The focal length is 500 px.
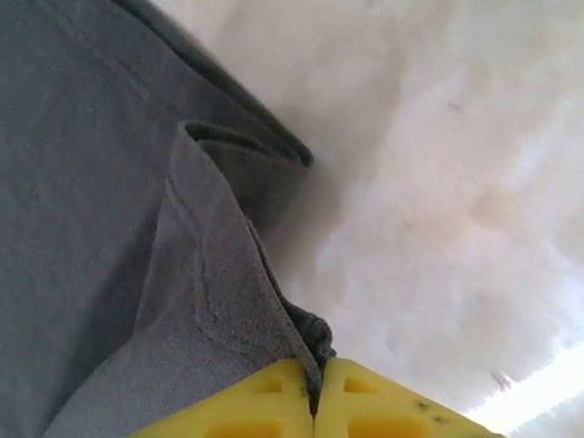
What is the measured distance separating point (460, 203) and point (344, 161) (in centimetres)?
3.8

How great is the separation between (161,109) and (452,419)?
144mm

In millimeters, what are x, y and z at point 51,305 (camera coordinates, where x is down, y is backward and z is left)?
(37, -217, 102)

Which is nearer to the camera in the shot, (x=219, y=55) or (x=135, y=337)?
(x=219, y=55)

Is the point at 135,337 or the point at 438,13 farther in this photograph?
the point at 135,337

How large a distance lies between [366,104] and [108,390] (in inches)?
6.19

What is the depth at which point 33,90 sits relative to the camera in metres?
0.195

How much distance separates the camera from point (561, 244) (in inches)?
5.55

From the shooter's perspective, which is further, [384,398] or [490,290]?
[490,290]

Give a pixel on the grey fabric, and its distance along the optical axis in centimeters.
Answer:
[47, 182], 20.3 centimeters

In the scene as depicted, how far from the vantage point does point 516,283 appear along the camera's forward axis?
5.87 inches

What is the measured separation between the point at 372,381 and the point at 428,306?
86mm

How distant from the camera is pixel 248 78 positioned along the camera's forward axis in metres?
0.165

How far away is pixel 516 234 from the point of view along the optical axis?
0.476 feet

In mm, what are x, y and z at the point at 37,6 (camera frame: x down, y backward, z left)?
(-79, -184, 94)

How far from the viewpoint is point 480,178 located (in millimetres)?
145

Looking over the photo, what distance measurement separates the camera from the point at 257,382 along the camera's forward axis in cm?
8.2

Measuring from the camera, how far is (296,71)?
0.517 ft
